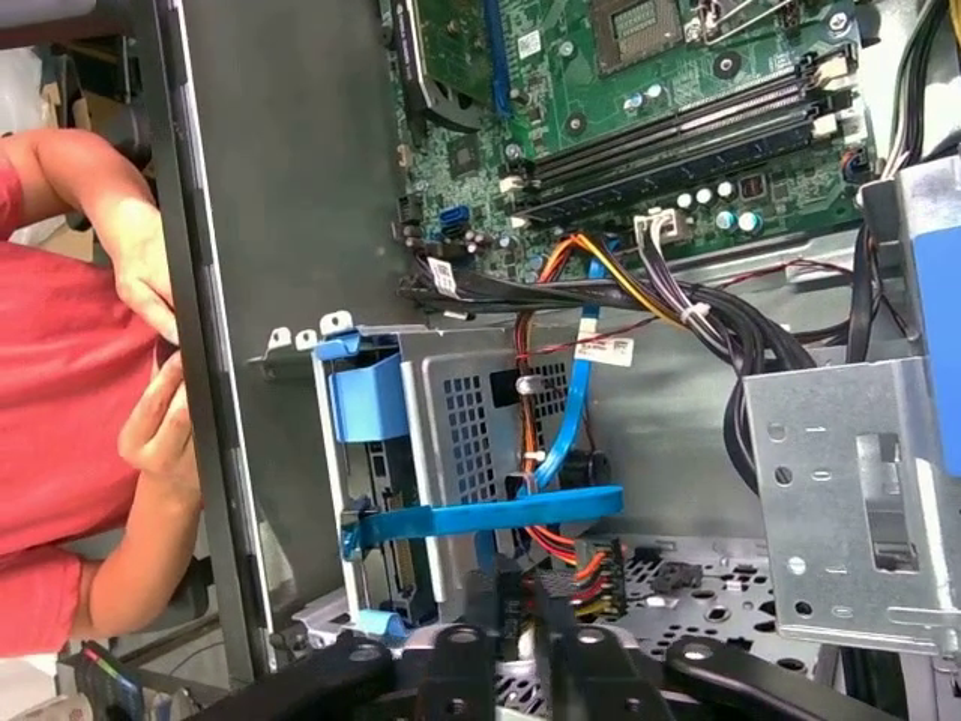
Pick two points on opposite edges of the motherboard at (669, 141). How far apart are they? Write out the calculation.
True size ≈ 25.5 cm
Endpoints: (400, 141), (871, 141)
Apparent size = 871 - 400 = 471 px
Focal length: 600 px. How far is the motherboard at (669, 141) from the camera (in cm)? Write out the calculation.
Distance = focal length × true size / apparent size = 600 × 25.5 / 471 = 32.5 cm
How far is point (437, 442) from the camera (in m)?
0.224
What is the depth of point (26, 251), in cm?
65.7
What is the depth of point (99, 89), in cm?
196.9
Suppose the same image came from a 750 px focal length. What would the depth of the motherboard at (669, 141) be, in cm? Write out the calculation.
Distance = focal length × true size / apparent size = 750 × 25.5 / 471 = 40.6 cm
